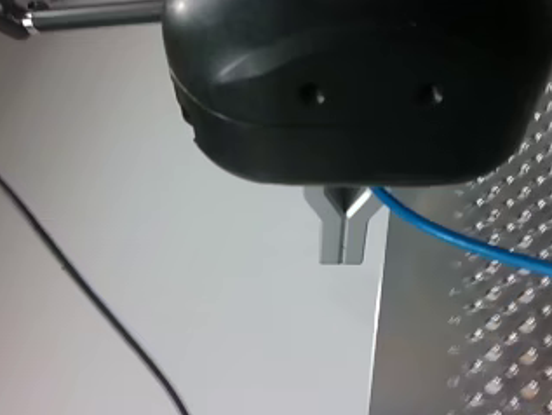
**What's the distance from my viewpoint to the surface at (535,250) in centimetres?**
about 34.4 cm

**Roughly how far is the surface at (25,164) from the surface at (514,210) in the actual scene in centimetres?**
about 45.6 cm

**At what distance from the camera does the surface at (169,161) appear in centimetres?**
about 49.1 cm

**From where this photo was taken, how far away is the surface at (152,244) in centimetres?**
about 44.3 cm

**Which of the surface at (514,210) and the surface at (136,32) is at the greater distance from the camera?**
the surface at (136,32)

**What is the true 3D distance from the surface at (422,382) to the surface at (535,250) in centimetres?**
about 11.7 cm

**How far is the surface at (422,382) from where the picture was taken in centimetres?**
about 32.0 cm

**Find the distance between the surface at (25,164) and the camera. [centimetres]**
about 54.5 cm

